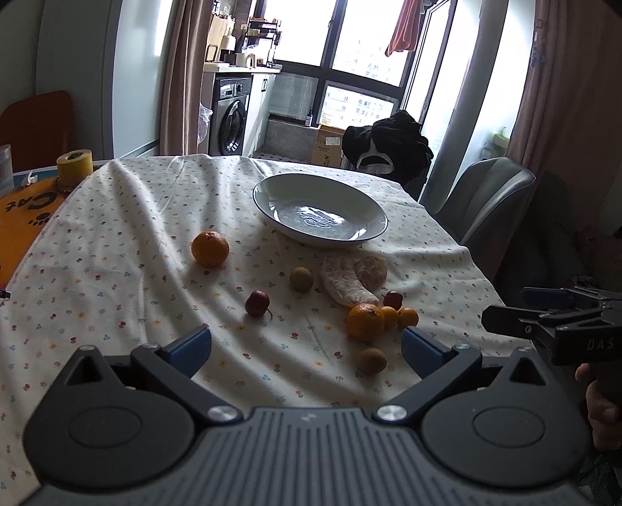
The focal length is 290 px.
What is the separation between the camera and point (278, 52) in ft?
7.892

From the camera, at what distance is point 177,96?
41.43 inches

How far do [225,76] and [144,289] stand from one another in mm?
1740

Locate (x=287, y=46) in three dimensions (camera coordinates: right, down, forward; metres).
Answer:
(-0.199, -2.166, 2.359)

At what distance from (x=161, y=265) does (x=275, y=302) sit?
5.33 inches

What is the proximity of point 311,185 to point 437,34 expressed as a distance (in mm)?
2300

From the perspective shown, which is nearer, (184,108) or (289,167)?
(289,167)

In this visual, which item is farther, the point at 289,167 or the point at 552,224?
the point at 552,224

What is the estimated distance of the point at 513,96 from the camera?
967 mm

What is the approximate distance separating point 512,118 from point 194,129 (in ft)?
5.244

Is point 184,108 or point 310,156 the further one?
point 310,156

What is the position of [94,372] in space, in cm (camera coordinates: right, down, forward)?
(-6.8, 3.6, 6.8)

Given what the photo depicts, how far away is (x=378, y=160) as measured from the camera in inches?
51.30

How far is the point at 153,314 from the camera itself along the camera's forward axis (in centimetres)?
25.3

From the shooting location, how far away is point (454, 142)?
1.224m

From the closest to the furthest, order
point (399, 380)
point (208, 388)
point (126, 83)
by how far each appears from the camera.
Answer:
point (208, 388), point (399, 380), point (126, 83)

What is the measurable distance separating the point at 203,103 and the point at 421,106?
153.5cm

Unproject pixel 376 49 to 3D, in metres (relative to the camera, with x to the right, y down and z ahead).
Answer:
(0.678, -2.036, 2.201)

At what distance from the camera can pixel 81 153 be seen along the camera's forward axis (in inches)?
16.66

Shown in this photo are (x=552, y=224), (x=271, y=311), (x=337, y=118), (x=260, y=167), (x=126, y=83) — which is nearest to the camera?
(x=271, y=311)

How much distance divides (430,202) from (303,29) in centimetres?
226.6

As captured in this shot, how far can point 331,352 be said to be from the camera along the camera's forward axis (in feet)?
0.884

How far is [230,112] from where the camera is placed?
1712mm
